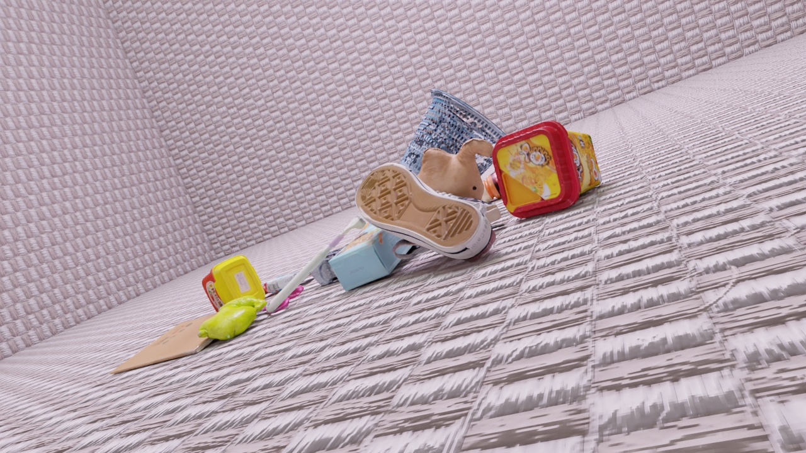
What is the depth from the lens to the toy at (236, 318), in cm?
81.0
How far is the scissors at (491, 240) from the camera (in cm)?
84.6
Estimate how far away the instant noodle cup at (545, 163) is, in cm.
79.0
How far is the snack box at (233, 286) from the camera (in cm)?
100.5
